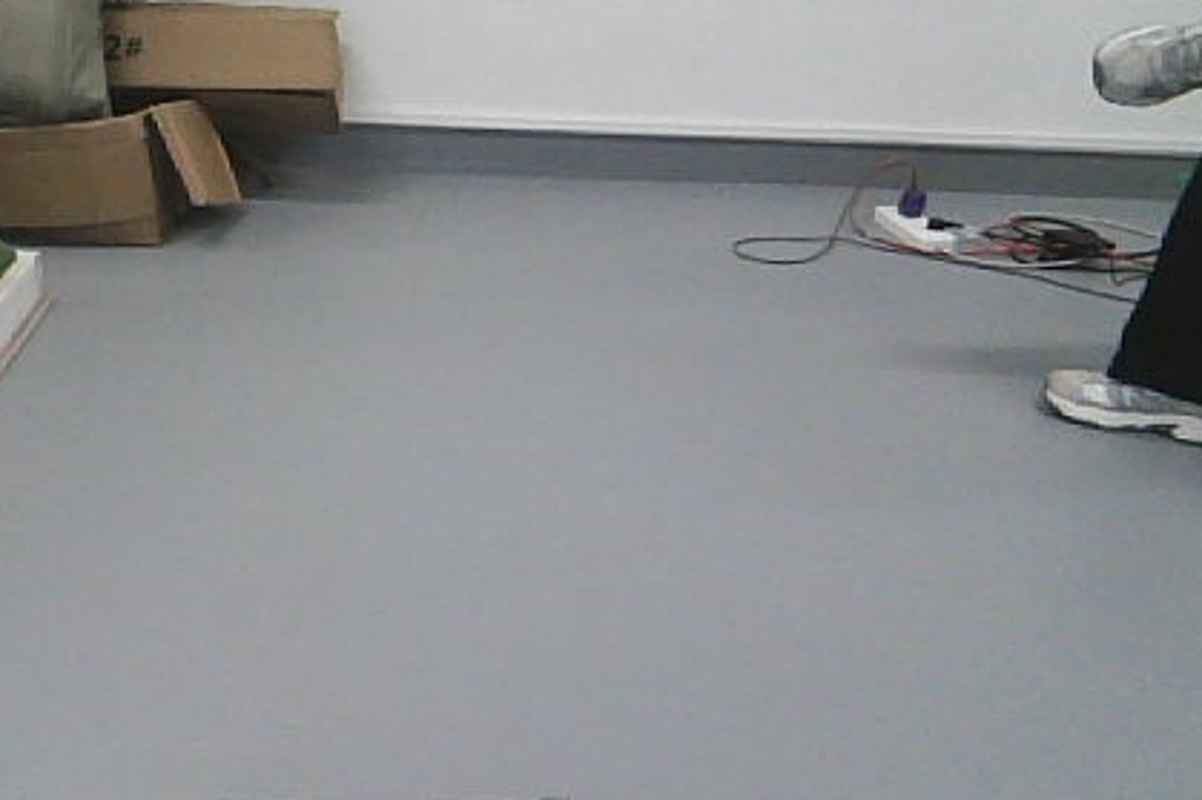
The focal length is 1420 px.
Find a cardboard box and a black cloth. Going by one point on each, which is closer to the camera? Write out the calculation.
Cardboard box: pixel (262, 67), depth ≈ 291.2 cm
Black cloth: pixel (1200, 325), depth ≈ 212.2 cm
Depths: 212.2 < 291.2
Closer: black cloth
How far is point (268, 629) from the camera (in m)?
1.717
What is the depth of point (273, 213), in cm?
302.2
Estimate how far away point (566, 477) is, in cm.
205.6
